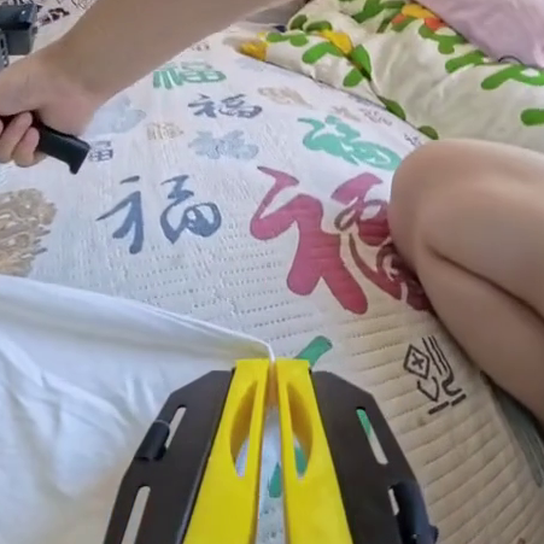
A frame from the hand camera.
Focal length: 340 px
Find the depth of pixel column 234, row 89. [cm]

Roughly 55.3 centimetres.

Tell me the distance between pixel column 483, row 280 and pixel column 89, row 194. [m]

Roughly 0.366 metres.

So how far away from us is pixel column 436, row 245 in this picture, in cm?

Roughly 26.1 centimetres.

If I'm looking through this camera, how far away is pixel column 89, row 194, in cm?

Roughly 31.5 centimetres.

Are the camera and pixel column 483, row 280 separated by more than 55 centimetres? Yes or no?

No.

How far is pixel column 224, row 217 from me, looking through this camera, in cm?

Roughly 31.3 centimetres.

